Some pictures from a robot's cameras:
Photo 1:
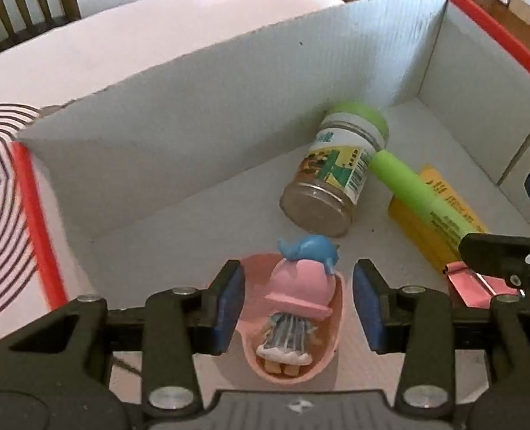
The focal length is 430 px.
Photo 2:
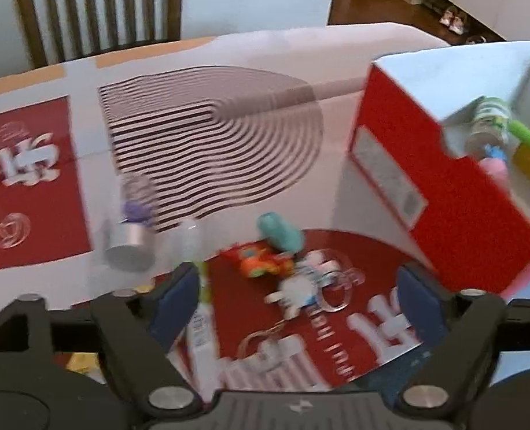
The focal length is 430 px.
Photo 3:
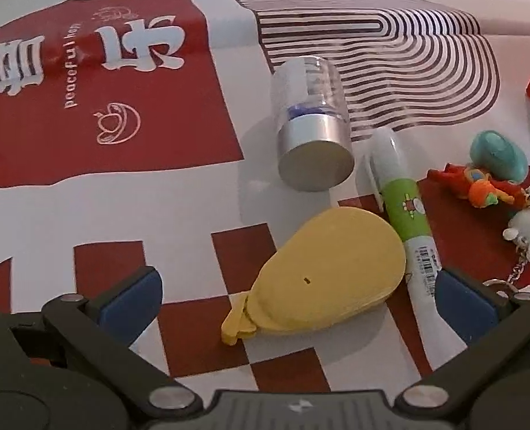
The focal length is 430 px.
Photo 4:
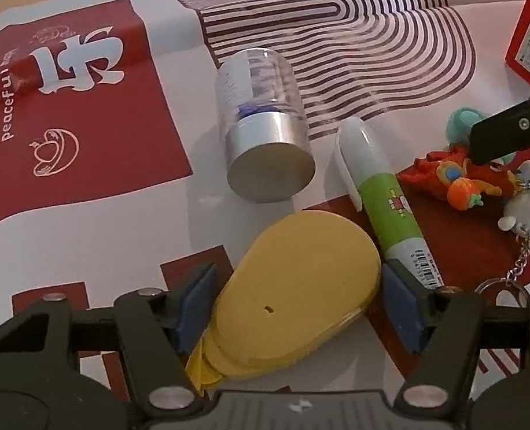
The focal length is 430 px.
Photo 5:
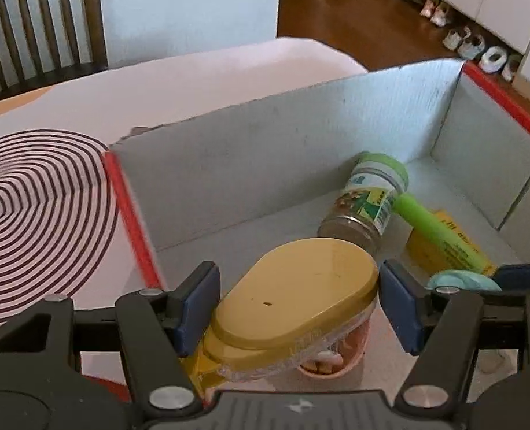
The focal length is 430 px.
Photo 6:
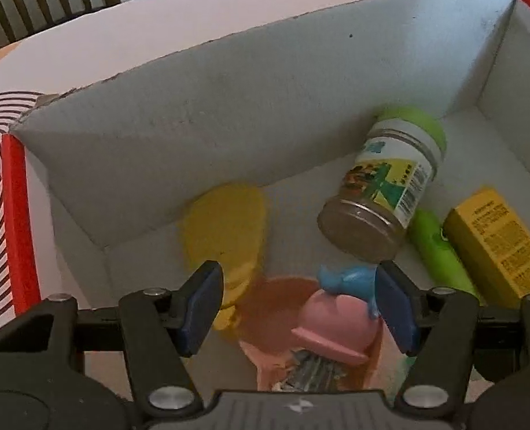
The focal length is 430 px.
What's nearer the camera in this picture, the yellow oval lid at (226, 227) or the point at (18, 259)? Going with the point at (18, 259).
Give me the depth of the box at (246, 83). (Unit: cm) About 19.2 cm.
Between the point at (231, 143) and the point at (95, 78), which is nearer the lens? The point at (231, 143) is closer.
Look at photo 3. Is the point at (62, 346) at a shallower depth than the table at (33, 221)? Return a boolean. true
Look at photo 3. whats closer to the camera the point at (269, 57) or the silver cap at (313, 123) It looks like the silver cap at (313, 123) is nearer.
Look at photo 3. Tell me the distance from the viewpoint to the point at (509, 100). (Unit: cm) About 30.2 cm from the camera.
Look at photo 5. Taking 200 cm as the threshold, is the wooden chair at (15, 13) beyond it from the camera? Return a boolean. false
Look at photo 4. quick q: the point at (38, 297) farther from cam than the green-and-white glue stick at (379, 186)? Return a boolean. false
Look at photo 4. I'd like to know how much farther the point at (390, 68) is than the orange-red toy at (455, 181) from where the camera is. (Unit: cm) Roughly 8.3 cm farther from the camera.
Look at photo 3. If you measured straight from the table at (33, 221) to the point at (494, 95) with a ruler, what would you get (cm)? Around 33.2 cm.
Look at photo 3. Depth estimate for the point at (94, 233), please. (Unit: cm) Roughly 19.5 cm.
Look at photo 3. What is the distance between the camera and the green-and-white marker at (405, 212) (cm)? I'd say 20.7 cm.
